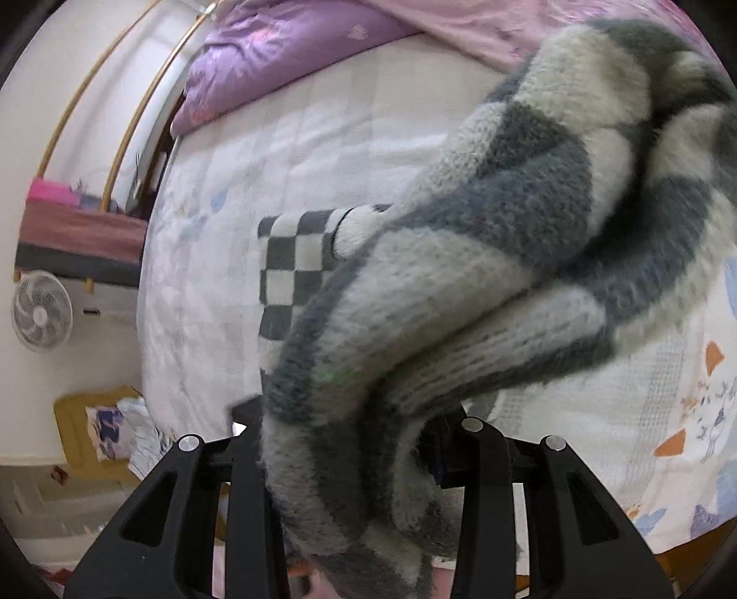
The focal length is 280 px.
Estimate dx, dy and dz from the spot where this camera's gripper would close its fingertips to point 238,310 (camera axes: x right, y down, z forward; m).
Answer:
(-0.231, -0.017, 0.340)

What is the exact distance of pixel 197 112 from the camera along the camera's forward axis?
0.56 m

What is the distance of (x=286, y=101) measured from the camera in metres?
0.48

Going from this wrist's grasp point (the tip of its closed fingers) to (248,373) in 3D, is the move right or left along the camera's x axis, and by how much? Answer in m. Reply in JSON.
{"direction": "left", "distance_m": 0.208}

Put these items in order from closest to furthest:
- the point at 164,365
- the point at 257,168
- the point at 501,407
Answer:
the point at 501,407, the point at 257,168, the point at 164,365

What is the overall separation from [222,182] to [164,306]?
361 mm

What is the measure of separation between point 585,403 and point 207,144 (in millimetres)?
940

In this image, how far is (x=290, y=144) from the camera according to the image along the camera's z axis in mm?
457

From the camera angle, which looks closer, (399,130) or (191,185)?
(399,130)

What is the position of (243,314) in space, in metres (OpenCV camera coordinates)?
(-0.217, 0.026, 0.463)

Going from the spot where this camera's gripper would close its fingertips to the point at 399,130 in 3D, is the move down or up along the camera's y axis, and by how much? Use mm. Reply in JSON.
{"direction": "up", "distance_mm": 286}

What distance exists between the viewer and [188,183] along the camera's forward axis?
0.61 meters

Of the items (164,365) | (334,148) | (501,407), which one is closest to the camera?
(501,407)

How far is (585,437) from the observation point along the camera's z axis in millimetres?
222

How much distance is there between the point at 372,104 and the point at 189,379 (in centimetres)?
67.8

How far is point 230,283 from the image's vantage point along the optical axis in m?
0.49

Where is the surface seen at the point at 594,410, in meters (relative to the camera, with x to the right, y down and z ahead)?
(0.252, 0.123, 0.221)

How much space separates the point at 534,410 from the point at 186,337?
0.67m

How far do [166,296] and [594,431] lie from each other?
2.925 feet

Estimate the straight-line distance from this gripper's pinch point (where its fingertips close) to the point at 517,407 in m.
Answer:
0.22

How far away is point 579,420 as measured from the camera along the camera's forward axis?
0.23 meters

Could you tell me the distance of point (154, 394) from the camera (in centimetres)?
64.0

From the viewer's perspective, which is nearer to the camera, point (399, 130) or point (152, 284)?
point (399, 130)

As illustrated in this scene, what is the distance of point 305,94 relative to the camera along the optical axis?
45.7 cm

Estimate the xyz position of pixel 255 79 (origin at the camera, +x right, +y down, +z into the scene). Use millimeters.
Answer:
(-252, -493, 455)

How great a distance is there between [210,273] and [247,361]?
0.21m
